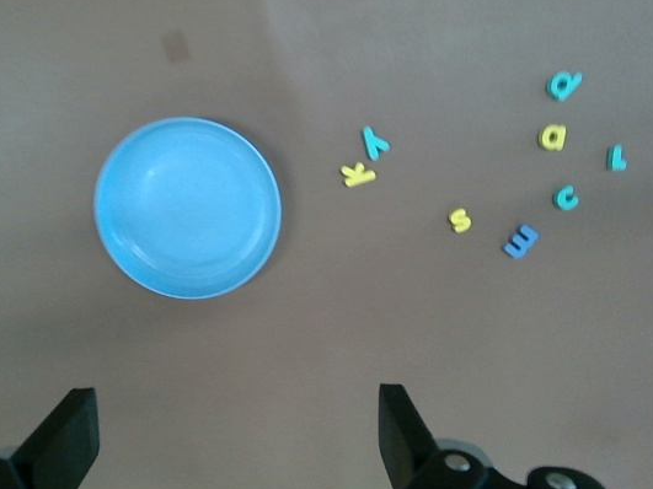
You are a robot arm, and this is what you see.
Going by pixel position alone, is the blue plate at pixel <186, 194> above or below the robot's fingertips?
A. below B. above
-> B
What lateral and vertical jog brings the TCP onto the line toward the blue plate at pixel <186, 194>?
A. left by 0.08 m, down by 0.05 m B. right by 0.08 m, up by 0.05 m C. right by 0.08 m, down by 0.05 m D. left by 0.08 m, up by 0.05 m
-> D
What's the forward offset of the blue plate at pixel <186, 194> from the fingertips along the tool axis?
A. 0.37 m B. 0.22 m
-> A
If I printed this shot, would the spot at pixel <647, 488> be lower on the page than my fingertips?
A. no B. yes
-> B
